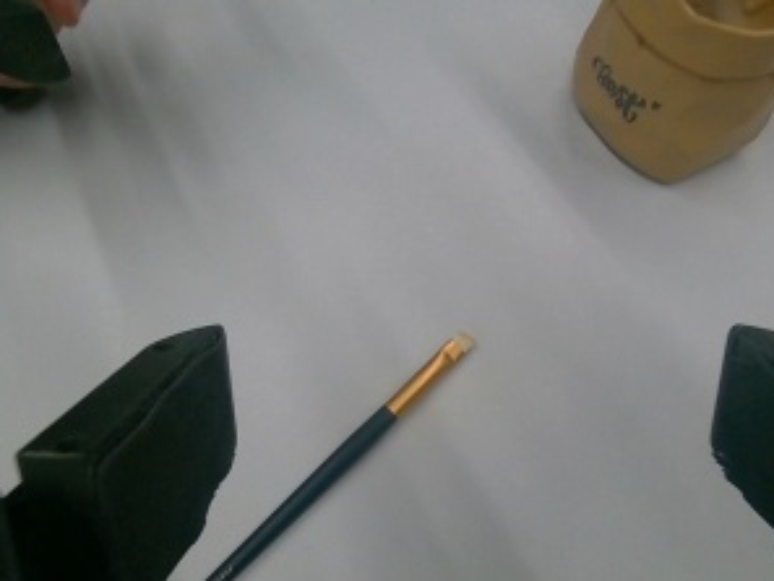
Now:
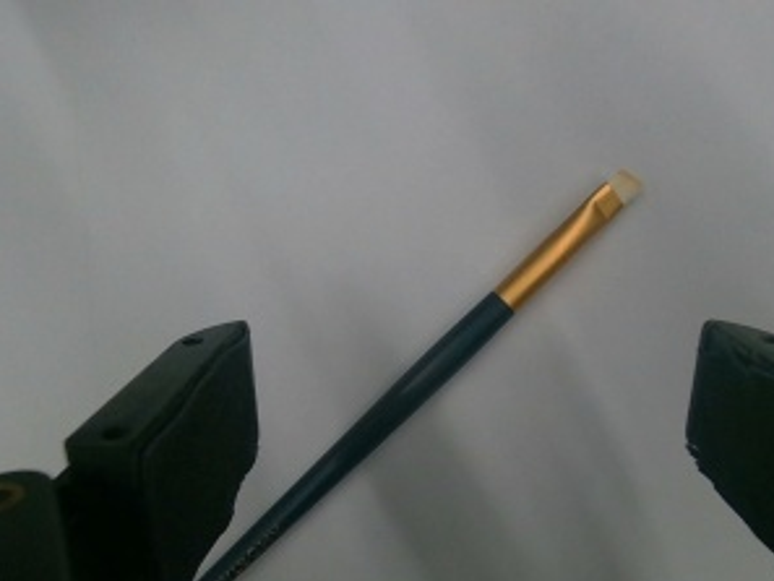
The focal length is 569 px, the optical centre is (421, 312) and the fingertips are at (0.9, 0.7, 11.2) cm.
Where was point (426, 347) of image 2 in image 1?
[341, 445]
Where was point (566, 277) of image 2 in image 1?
[432, 397]
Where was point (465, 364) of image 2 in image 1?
[367, 455]
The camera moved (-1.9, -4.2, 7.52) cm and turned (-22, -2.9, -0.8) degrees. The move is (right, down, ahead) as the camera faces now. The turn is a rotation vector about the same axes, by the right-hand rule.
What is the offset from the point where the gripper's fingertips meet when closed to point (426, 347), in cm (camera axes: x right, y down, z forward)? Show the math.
Same point in image 1: (341, 445)
Lens distortion: small
With the camera's turn undone = (341, 445) rotated by (22, 2.9, 0.8) degrees = (371, 222)
Parallax in y = 222 - 347 = -125 px
Pixels from centre = 222 - 312 = -90 px
Depth = (focal length * move down - pixels from centre * move ahead) / parallax = (569 * (-4.2) - (-90) * 7.52) / (-125) = (-2389.8 - (-676.8)) / (-125) = -1713 / (-125) = 13.7 cm
Right of the camera = (x - centre x) * depth / focal length = (426 - 421) * 13.7 / 569 = 0.1 cm
Down from the camera = (y - centre y) * depth / focal length = (347 - 312) * 13.7 / 569 = 0.8 cm
Offset = (right, down, depth) - fingertips = (0.1, 0.8, 13.7) - (0.9, 0.7, 11.2) = (-0.8, 0.1, 2.5) cm
Would closing now pinch that exact spot? no
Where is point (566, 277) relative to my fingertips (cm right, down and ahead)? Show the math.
Same point in image 1: (432, 397)
Lens distortion: small
With the camera's turn undone = (432, 397) rotated by (22, 2.9, 0.8) degrees = (462, 176)
Parallax in x = 462 - 566 = -104 px
Pixels from centre = 462 - 421 = 41 px
Depth = (focal length * move right - pixels from centre * move ahead) / parallax = (569 * (-1.9) - 41 * 7.52) / (-104) = (-1081.1 - 308.32) / (-104) = -1389.42 / (-104) = 13.4 cm
Right of the camera = (x - centre x) * depth / focal length = (566 - 421) * 13.4 / 569 = 3.4 cm
Down from the camera = (y - centre y) * depth / focal length = (277 - 312) * 13.4 / 569 = -0.8 cm
Offset = (right, down, depth) - fingertips = (3.4, -0.8, 13.4) - (0.9, 0.7, 11.2) = (2.5, -1.5, 2.2) cm
Would closing now pinch that exact spot? no
